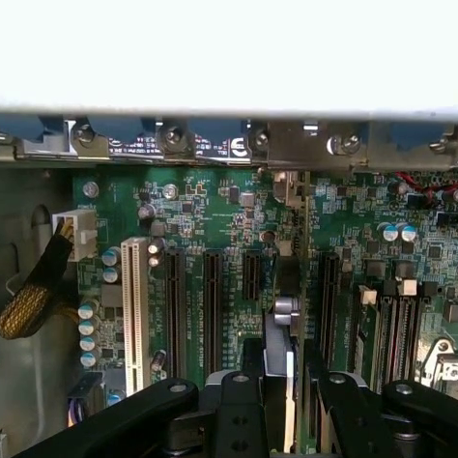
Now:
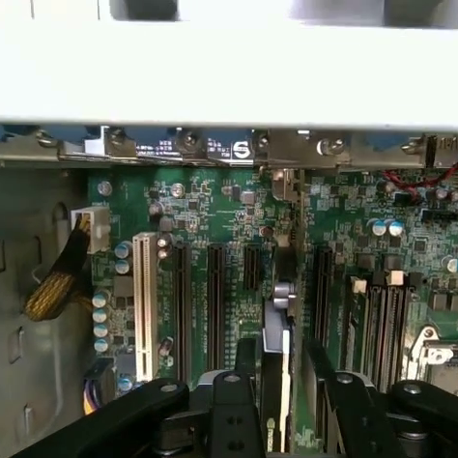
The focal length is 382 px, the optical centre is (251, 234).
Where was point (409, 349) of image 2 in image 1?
[421, 363]
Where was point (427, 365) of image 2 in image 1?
[441, 381]
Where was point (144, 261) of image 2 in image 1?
[133, 269]
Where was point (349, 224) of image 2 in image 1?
[357, 229]
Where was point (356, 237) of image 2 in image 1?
[364, 242]
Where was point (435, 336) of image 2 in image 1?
[450, 350]
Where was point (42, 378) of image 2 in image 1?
[20, 398]
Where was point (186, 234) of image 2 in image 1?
[180, 239]
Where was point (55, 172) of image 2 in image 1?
[35, 172]
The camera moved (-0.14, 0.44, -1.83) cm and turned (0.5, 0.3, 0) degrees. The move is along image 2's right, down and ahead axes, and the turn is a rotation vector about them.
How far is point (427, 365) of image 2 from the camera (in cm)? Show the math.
In image 1: (441, 381)
Lens distortion: small
Without the rotation = (441, 381) rotated by (-0.5, -0.3, 0) degrees = (439, 384)
Parallax in y = 384 - 365 = 19 px
Pixels from centre = 384 - 234 = 150 px
Depth = (focal length · move down - pixels from centre · move ahead) / parallax = (382 · 0.44 - 150 · (-1.83)) / 19 = (168.08 - (-274.5)) / 19 = 442.58 / 19 = 23.3 cm
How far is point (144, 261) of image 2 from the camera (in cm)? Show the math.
In image 1: (133, 269)
Lens distortion: small
Without the rotation = (133, 269) rotated by (-0.5, -0.3, 0) degrees = (131, 272)
Parallax in x = 131 - 144 = -13 px
Pixels from centre = 131 - 251 = -120 px
Depth = (focal length · move right - pixels from centre · move ahead) / parallax = (382 · (-0.14) - (-120) · (-1.83)) / (-13) = (-53.48 - 219.6) / (-13) = -273.08 / (-13) = 21.0 cm
